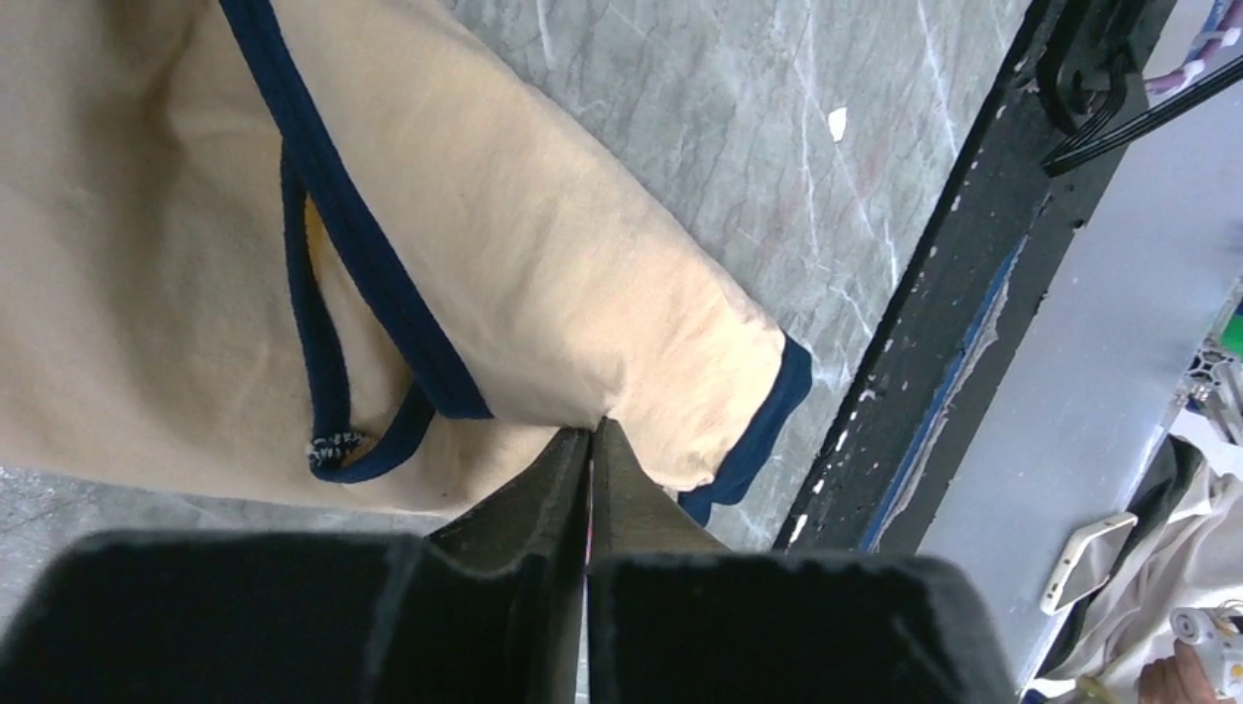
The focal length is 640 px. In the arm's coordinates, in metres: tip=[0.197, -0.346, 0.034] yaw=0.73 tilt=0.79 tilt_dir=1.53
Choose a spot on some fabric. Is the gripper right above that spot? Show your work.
Fabric: pixel (597, 323)
Spot straight below the gripper: (547, 397)
Offset right in the picture: about 0.001 m
Offset up in the picture: about 0.026 m
Picture right, in the arm's axes = (cos(yaw), sin(yaw)) = (cos(0.73), sin(0.73)) = (0.745, 0.667)
Picture up, in the arm's axes = (-sin(yaw), cos(yaw)) = (-0.667, 0.745)
Move = offset right * picture right + offset up * picture up = 0.001 * (0.745, 0.667) + 0.026 * (-0.667, 0.745) = (-0.017, 0.020) m
Goal = tip + move = (0.197, -0.346) + (-0.017, 0.020) = (0.180, -0.326) m
Length of the move = sqrt((-0.017)^2 + 0.020^2) = 0.026 m
Lined up (within 0.02 m)? 0.026 >= 0.02, so no
